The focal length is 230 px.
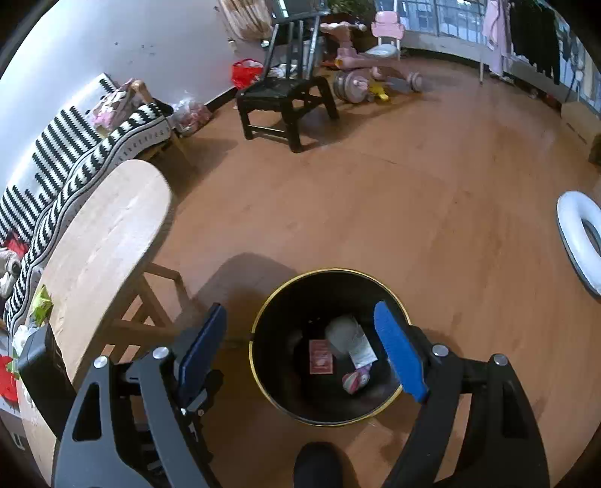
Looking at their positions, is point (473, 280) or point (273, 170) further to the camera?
point (273, 170)

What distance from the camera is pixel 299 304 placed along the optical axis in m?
0.42

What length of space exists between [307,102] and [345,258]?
788 mm

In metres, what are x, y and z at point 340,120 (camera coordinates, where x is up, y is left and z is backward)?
(0.660, -0.204, -1.071)

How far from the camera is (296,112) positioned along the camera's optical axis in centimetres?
88.3

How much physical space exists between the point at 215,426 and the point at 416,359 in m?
0.67

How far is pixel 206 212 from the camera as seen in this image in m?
0.92

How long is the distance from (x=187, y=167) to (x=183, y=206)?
38.0cm

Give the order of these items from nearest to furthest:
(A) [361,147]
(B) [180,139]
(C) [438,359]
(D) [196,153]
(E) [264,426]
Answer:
(C) [438,359]
(E) [264,426]
(A) [361,147]
(D) [196,153]
(B) [180,139]

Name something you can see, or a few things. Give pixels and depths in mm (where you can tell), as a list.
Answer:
- paper (348,334): 494 mm
- green wrapper (41,308)

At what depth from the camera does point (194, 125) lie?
4.926 feet

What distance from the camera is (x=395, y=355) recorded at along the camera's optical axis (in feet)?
0.29

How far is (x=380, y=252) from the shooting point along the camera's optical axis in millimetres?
634

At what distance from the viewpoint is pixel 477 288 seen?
49.3 centimetres

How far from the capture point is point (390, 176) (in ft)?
2.55

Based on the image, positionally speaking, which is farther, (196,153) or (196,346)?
(196,153)

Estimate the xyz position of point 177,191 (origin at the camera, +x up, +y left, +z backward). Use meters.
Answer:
(0.296, 0.669, -1.100)

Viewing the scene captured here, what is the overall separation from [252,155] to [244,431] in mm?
1131
